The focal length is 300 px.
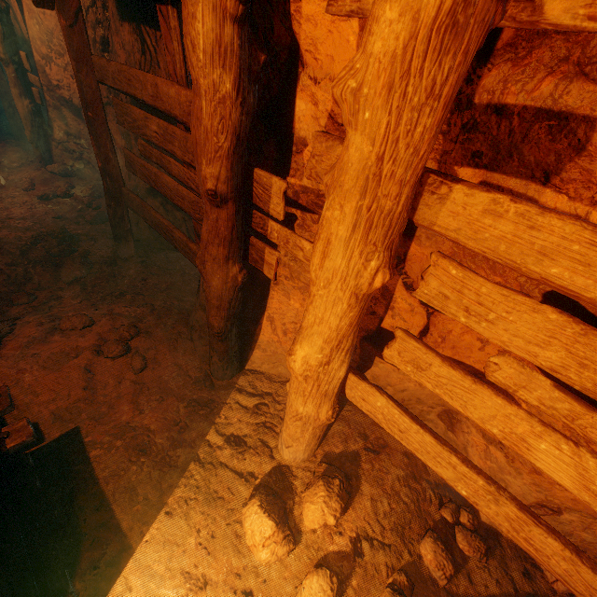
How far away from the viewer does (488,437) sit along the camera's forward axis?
92.0 inches

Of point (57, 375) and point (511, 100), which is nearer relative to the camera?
point (511, 100)

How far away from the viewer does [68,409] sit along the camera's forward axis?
8.56ft

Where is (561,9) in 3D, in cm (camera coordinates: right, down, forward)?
(75, -82, 85)

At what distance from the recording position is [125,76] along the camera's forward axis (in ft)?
8.88

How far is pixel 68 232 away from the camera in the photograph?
14.8 ft

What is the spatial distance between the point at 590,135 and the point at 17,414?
13.3 feet

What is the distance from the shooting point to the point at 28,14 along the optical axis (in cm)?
478

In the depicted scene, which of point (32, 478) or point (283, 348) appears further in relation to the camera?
point (283, 348)

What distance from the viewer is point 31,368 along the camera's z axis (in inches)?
107

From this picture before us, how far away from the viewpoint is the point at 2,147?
675cm

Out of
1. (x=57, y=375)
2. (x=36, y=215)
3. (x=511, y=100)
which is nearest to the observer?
(x=511, y=100)

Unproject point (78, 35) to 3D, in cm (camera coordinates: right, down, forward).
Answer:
(-215, -257, 292)

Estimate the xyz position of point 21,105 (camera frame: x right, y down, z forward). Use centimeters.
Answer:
(-499, -348, 539)

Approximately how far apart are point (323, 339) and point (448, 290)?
66 centimetres

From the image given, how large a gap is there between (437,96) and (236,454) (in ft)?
9.02

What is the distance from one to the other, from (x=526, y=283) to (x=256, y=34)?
2182mm

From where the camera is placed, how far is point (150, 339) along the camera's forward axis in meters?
3.33

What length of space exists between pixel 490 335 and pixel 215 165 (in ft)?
5.66

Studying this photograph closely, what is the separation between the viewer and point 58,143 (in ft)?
19.4

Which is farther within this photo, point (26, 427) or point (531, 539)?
point (26, 427)

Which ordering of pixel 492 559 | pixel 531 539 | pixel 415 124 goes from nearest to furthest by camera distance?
pixel 415 124
pixel 531 539
pixel 492 559

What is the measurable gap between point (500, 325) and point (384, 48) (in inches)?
44.0
